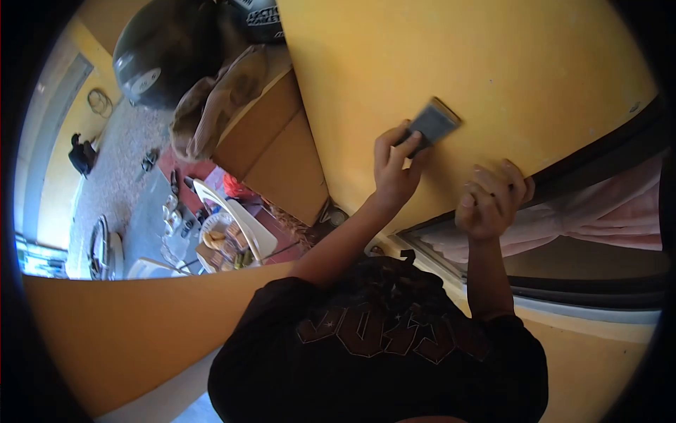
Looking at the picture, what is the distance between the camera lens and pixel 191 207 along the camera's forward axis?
182.8 centimetres

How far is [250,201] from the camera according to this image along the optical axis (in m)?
1.402

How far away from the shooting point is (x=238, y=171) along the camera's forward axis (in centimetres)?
39.3

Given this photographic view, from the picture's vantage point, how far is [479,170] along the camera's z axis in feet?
0.720

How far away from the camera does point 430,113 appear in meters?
0.223

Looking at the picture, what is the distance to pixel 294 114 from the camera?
0.459 metres

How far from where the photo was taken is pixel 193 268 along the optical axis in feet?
3.489

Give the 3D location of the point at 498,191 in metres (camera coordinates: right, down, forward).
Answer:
(0.182, -0.018, 0.212)

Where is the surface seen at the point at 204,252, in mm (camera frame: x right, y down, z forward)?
(-781, 258, 990)

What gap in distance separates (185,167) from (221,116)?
6.867 ft

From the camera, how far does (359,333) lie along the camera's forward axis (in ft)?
0.701

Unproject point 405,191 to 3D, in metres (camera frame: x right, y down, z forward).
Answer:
(0.089, -0.021, 0.316)

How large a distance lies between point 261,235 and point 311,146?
1.951 ft

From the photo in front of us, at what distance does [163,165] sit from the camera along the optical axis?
1784 mm
